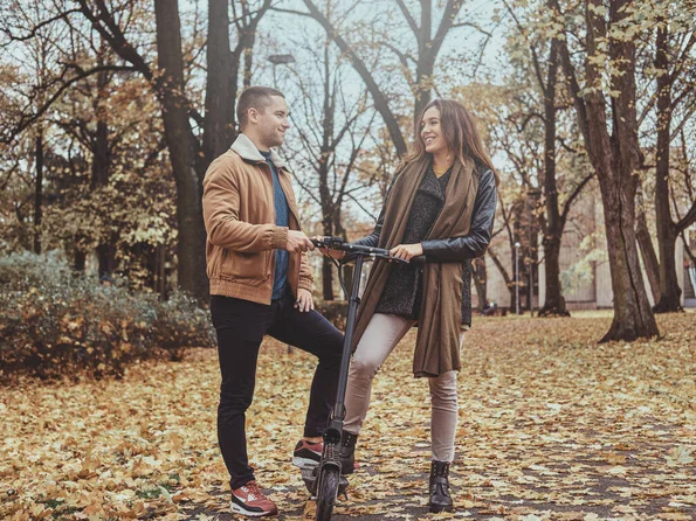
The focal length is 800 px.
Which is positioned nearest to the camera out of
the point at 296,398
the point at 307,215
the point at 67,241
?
the point at 296,398

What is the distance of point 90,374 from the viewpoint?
1154 centimetres

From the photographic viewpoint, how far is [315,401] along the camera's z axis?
4445 mm

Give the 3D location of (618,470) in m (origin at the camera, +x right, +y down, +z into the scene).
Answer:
(1.76, 1.37, 5.20)

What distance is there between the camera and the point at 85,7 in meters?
17.3

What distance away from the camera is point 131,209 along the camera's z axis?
87.7ft

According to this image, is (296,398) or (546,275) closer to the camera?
(296,398)

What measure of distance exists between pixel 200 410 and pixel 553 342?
9.95m

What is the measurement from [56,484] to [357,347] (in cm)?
246

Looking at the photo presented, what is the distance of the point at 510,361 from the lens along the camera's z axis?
13908mm

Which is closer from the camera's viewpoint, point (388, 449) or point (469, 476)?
point (469, 476)

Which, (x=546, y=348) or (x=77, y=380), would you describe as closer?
(x=77, y=380)

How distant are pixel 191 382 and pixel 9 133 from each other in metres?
10.2

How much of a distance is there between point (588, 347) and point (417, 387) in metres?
5.59

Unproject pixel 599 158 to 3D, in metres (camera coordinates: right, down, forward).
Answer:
(4.65, -1.89, 14.74)

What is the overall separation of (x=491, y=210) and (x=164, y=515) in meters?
2.48

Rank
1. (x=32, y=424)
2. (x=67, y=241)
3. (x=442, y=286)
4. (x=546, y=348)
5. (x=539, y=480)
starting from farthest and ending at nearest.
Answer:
(x=67, y=241)
(x=546, y=348)
(x=32, y=424)
(x=539, y=480)
(x=442, y=286)

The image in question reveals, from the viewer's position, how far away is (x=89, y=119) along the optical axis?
2524cm

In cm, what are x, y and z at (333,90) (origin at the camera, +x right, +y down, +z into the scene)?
(-58, -700, 3275)

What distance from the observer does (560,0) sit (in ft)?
52.6

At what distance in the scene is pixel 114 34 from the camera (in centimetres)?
1779

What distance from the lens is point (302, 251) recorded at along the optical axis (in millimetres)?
4086

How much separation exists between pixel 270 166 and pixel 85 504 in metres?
2.25
